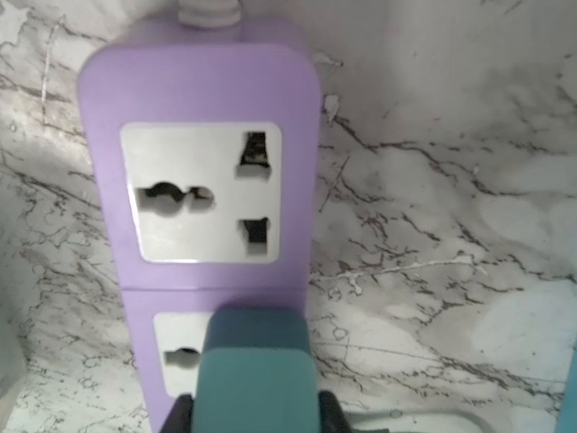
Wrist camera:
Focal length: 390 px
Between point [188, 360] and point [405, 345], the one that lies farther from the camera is point [405, 345].
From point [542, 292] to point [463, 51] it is 8.1 cm.
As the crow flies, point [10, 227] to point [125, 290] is 4.9 cm.
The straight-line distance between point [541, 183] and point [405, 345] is 6.6 cm.
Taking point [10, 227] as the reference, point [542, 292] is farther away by 2.0 cm.
